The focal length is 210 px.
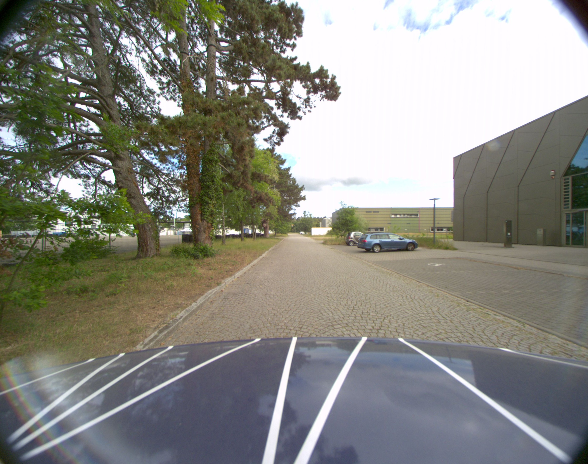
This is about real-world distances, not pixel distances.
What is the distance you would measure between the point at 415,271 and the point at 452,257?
18.5ft

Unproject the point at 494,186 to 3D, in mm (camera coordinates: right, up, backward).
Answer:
(19024, 4553, -19744)

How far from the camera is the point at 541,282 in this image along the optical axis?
679cm

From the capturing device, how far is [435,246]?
673 inches

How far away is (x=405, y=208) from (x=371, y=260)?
249 feet

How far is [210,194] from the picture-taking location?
962 cm

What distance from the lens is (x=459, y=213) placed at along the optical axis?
23884 mm

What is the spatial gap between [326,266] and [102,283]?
798cm

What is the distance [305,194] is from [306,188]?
383 centimetres

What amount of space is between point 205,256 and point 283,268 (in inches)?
138

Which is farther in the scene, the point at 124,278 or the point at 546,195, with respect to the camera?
the point at 546,195

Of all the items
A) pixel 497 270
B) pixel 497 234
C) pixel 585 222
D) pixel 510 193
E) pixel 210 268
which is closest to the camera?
pixel 210 268

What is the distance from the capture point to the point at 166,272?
21.5 ft

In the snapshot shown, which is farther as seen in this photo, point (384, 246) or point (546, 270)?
point (384, 246)

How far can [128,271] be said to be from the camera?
22.2 ft

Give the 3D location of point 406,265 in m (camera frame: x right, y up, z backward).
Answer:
(5.63, -1.60, -10.47)

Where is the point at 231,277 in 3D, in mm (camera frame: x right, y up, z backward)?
(-2219, -1491, -7176)

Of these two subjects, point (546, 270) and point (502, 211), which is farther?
point (502, 211)

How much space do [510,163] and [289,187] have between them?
2348 centimetres

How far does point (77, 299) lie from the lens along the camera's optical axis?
4531 mm

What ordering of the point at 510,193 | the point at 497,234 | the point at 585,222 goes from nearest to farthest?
the point at 585,222 → the point at 510,193 → the point at 497,234

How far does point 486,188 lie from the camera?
20345 millimetres

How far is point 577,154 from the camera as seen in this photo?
45.5 feet
